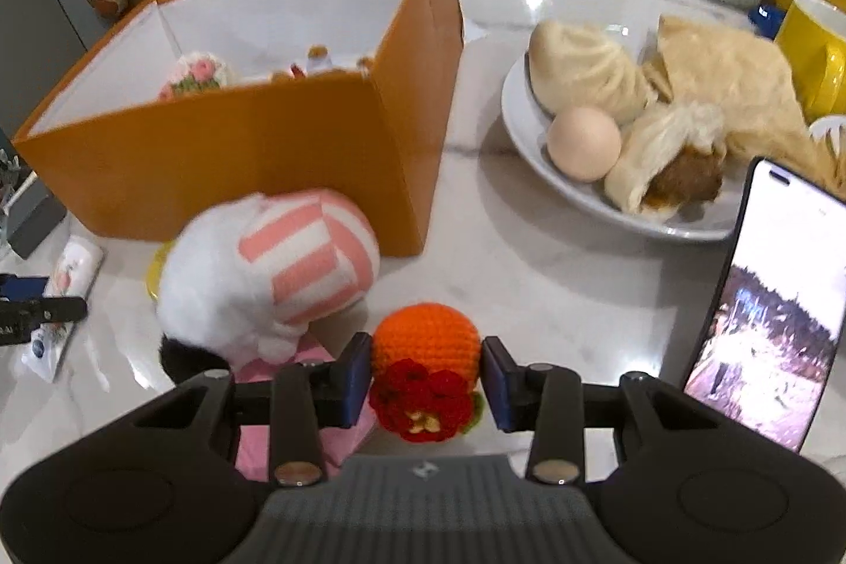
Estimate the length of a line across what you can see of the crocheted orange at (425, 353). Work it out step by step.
True size ≈ 4.4 cm
Endpoints: (421, 441), (428, 303)
Size in pixels = sqrt((428 - 421)^2 + (441 - 303)^2) = 138 px
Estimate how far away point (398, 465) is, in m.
0.058
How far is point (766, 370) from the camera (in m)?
0.139
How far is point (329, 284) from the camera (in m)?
0.169
